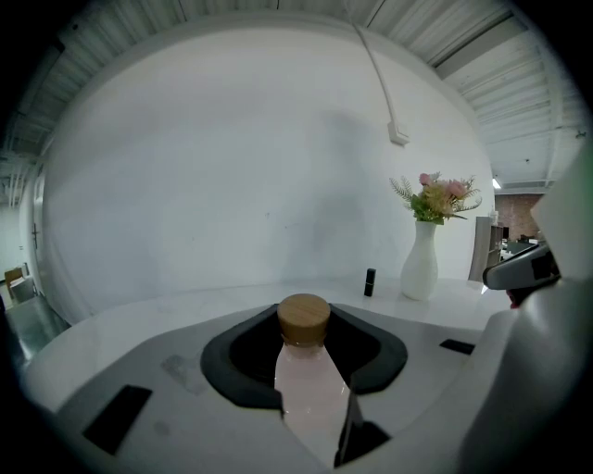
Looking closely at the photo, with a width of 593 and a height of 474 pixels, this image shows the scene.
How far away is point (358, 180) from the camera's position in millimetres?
438

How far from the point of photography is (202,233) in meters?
0.373

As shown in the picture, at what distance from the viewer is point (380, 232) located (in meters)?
0.471

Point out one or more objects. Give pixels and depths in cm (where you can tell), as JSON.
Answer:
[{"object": "small container", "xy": [312, 394]}, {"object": "round wooden cap", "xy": [305, 318], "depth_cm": 7.7}]

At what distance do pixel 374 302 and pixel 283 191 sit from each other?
38.9 cm

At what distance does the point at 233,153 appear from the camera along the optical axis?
1.196 feet

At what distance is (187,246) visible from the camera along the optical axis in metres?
0.368

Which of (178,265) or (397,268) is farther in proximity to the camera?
(397,268)

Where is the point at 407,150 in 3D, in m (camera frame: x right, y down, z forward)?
(0.475, -0.379, 0.464)

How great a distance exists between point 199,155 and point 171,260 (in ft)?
1.147

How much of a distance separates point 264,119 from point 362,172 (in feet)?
1.225

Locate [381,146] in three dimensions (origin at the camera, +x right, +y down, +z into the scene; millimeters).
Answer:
(320, -349, 441)

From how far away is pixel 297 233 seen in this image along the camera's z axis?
1.383 ft

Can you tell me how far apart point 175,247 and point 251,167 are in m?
0.350

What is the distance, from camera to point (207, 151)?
13.75 inches

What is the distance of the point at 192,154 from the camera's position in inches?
13.42

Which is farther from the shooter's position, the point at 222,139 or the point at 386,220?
the point at 386,220

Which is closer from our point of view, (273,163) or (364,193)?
(273,163)
